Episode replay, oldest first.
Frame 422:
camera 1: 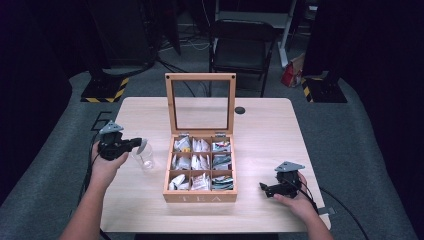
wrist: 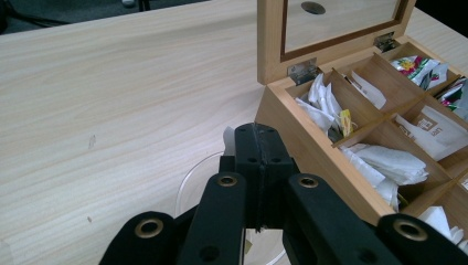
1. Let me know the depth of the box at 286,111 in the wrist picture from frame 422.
212 mm
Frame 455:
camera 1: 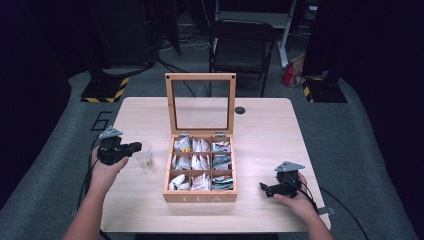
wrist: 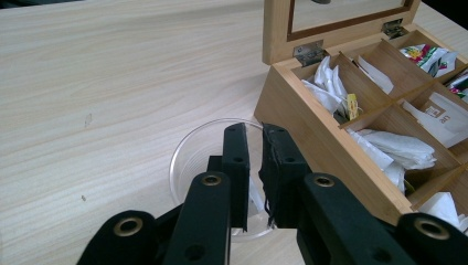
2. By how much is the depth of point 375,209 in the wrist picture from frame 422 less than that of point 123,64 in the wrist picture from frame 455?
126 mm
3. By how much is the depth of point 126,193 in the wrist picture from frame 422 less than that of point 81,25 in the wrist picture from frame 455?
97 mm
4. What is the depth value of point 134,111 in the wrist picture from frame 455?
255 mm
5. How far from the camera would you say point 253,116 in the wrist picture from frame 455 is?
276 mm
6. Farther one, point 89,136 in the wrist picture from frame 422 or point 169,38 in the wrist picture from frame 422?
Point 169,38 in the wrist picture from frame 422
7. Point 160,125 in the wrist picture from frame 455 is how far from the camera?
251 mm
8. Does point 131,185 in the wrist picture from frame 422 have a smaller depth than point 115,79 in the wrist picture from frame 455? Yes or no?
Yes
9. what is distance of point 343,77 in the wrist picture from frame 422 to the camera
244 mm
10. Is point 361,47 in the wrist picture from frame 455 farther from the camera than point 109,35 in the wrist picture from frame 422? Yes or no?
No
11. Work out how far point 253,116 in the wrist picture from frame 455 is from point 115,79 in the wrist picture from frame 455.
166 mm
